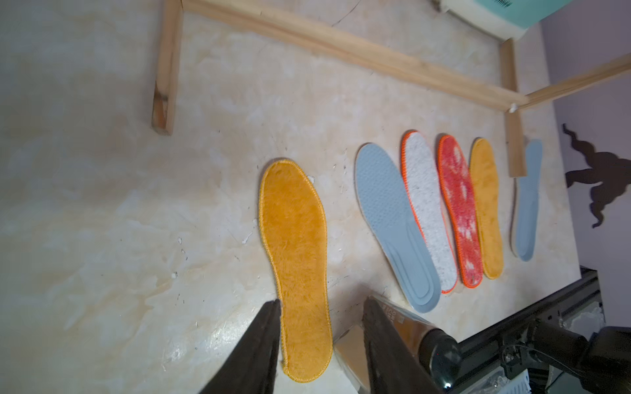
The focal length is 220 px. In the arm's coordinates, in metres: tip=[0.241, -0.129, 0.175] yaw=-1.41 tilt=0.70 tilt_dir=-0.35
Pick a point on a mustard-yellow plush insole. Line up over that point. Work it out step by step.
Mustard-yellow plush insole: at (295, 252)
Going straight down, the gripper lands at: (262, 255)
Gap right in the picture ≈ 0.038 m
Gap up in the picture ≈ 0.001 m
Picture right, in the arm's axes = (cos(yaw), sin(yaw)) = (cos(-1.41), sin(-1.41)) = (0.160, -0.987)
Picture up, in the arm's axes = (-sin(yaw), cos(yaw)) = (0.987, 0.160)
Move = gap right × picture right + gap up × picture up = 0.038 × (0.160, -0.987) + 0.001 × (0.987, 0.160) = (0.007, -0.037) m
New position = tip + move = (0.241, -0.129) + (0.007, -0.037) = (0.248, -0.166) m
Length of the move = √(0.007² + (-0.037)²) = 0.038 m
Lined up before moving (within 0.02 m)? 0.038 ≥ 0.02, so no
